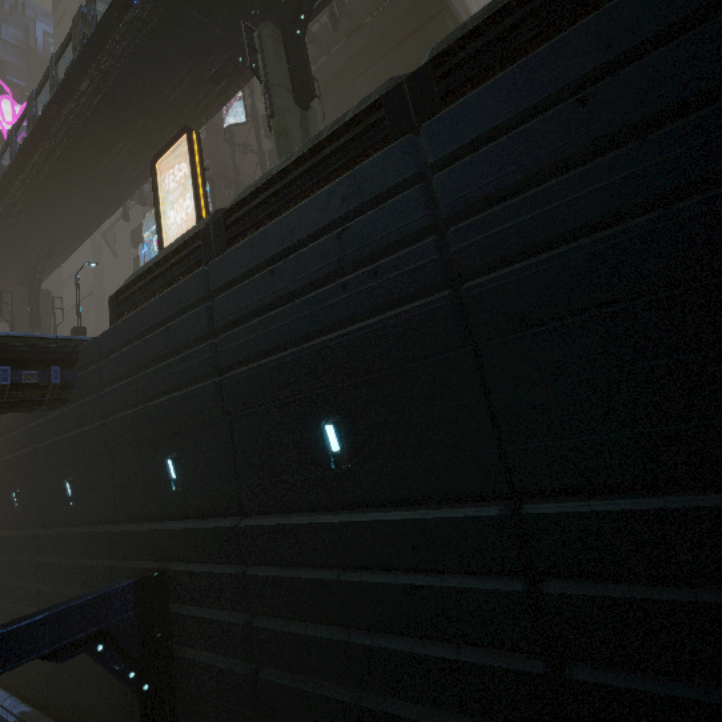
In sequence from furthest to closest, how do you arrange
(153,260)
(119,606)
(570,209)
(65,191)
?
(65,191) → (153,260) → (119,606) → (570,209)

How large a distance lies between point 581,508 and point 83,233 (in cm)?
3194

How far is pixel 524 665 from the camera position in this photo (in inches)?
230

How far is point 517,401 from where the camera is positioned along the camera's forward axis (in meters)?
6.07

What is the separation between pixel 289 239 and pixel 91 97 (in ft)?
53.1

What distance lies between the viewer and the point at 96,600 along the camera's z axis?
9.46 metres

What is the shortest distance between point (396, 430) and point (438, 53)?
650 centimetres

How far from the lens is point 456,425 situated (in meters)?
6.60

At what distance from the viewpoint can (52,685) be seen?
49.8 feet

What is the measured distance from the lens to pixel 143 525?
11709mm

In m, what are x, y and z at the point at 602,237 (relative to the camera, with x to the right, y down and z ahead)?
(2.98, -1.53, 5.27)

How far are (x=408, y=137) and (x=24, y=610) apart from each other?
2144cm

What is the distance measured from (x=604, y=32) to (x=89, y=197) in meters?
26.9

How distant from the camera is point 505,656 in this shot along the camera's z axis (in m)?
6.04

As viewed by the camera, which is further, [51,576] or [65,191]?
[65,191]

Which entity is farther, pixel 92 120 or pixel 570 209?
pixel 92 120

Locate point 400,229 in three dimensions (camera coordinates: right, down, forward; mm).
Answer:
(649, -2189, 6965)

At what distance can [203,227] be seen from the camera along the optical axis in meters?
11.0

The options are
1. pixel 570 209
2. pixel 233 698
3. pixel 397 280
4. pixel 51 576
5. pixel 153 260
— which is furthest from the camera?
pixel 51 576

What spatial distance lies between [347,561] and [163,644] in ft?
20.1

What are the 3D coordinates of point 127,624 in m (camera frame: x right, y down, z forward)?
(-5.26, 5.88, 9.82)

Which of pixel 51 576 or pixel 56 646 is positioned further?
pixel 51 576

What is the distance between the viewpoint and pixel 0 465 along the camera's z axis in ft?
62.5
